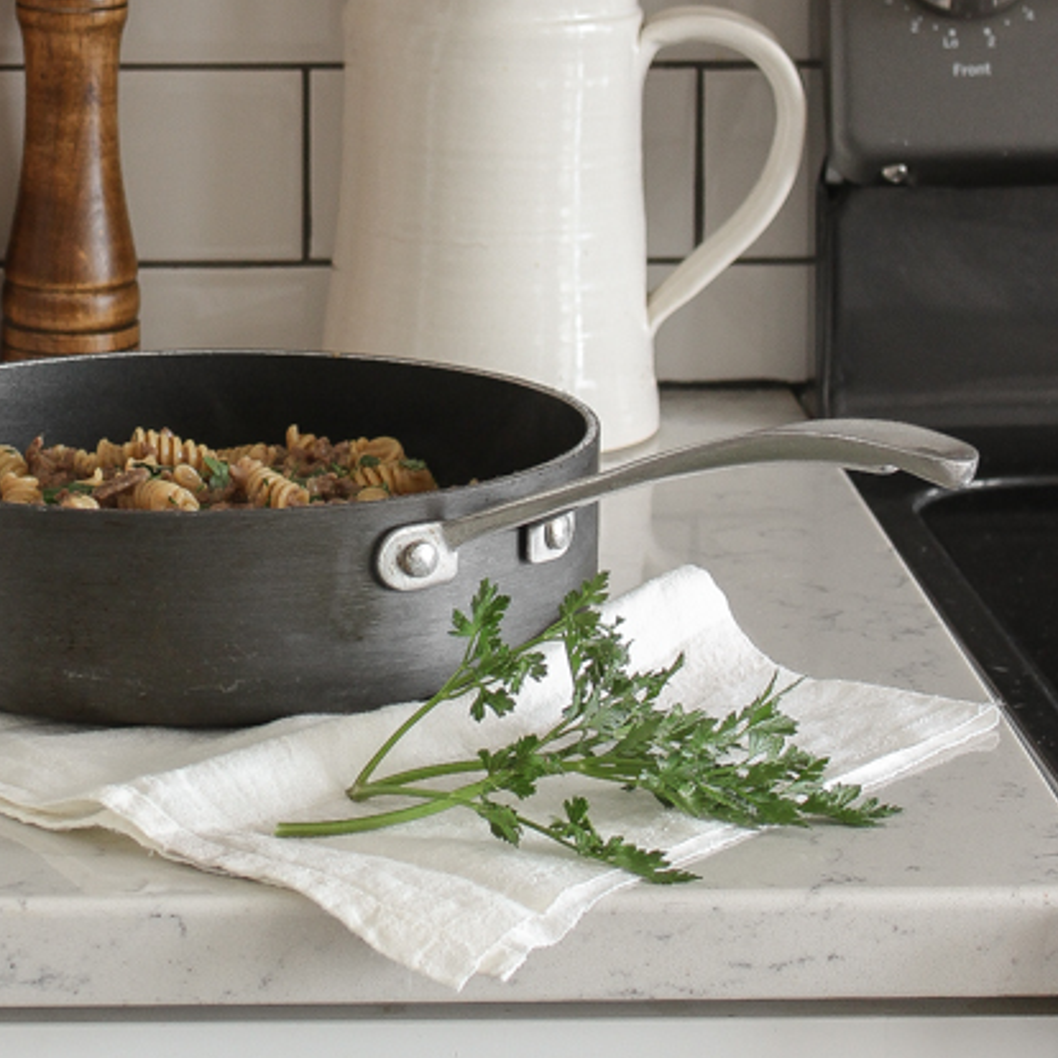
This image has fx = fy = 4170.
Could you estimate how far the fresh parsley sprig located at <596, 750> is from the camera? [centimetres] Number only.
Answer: 127.6
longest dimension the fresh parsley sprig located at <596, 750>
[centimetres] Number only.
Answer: 18.9
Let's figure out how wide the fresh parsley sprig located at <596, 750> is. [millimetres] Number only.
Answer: 89
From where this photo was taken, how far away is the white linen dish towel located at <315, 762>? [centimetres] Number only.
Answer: 129.2
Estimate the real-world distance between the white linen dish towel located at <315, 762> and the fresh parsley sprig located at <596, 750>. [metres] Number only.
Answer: 0.087
